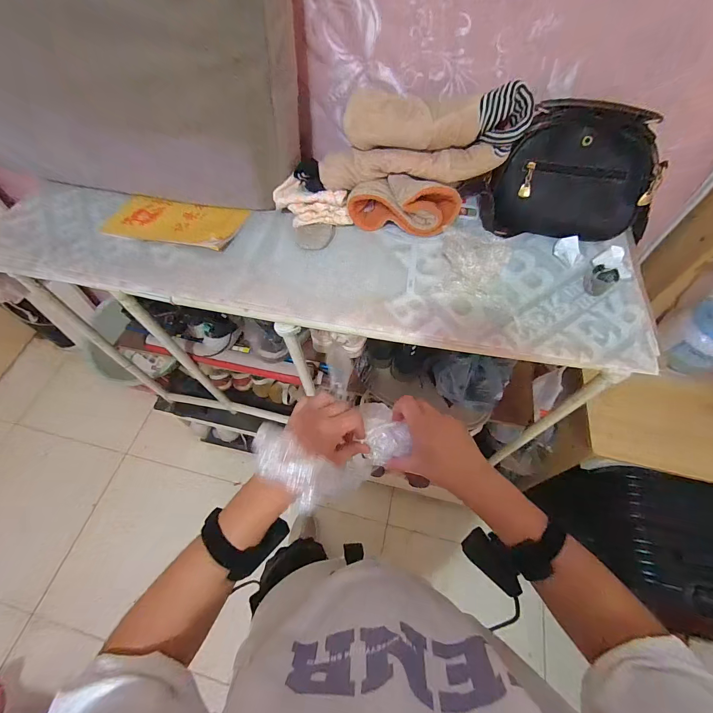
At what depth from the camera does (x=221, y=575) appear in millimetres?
341

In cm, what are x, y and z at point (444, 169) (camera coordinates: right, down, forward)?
(14.0, -29.7, 53.6)

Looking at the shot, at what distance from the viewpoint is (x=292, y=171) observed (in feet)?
2.014

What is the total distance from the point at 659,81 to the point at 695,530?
110.8 centimetres

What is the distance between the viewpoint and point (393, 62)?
57.8 centimetres

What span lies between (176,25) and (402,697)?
2.539 ft

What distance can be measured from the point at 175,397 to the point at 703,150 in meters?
1.466

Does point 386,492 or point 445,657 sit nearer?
point 445,657

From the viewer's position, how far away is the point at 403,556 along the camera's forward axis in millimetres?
1315

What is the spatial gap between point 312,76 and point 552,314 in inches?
23.69

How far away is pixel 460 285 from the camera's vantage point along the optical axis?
552 mm

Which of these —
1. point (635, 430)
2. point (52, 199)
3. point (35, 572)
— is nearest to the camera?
point (52, 199)

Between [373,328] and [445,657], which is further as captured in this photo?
[373,328]

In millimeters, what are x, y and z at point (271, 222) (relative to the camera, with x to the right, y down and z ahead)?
(-164, -259, 650)

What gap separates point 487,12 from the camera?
50.4 cm

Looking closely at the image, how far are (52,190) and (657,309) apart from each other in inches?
55.14

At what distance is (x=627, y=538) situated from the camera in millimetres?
793

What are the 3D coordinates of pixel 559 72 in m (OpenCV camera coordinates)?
(0.322, -0.449, 0.535)

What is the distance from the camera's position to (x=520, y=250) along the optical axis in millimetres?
600

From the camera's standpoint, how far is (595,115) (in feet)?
1.653

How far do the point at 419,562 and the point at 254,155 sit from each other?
4.571ft

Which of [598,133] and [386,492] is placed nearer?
[598,133]

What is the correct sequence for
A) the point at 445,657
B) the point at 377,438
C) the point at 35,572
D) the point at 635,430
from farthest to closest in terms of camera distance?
the point at 35,572
the point at 635,430
the point at 377,438
the point at 445,657
